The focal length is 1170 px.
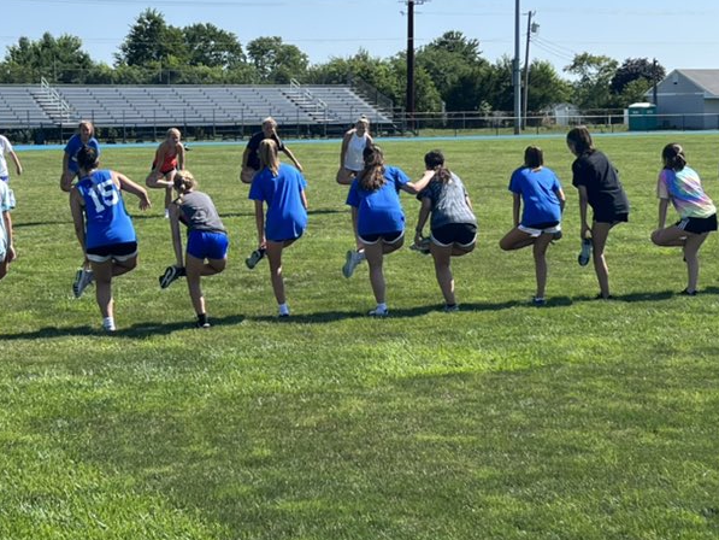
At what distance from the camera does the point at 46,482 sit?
242 inches

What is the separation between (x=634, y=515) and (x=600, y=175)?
21.5ft

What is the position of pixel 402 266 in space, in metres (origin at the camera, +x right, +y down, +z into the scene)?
(0.52, -0.04, 14.09)

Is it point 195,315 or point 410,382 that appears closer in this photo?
point 410,382

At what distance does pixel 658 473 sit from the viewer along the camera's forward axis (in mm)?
6259

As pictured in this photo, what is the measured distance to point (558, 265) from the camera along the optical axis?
46.4ft

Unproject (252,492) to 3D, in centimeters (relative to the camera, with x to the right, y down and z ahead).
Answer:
(-55, 113, 599)

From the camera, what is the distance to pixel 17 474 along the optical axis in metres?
6.28

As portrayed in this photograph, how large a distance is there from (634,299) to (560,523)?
675 cm

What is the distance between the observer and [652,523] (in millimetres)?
5534

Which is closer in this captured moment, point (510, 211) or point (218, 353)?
point (218, 353)

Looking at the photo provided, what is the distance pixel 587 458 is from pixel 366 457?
1202 mm

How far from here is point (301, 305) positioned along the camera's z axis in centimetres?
1165

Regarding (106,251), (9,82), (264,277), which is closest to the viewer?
(106,251)

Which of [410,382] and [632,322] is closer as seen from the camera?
[410,382]

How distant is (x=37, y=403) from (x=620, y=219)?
6.27 meters

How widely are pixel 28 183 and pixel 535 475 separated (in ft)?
71.9

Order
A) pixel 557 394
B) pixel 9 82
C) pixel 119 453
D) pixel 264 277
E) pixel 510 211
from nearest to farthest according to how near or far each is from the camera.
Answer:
pixel 119 453 → pixel 557 394 → pixel 264 277 → pixel 510 211 → pixel 9 82

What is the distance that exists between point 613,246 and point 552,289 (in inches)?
134

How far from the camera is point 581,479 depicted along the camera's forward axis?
6165mm

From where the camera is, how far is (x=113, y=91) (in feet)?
205

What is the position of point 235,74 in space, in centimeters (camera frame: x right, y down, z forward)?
(-747, -1180, 6969)

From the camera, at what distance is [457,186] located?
11339 millimetres
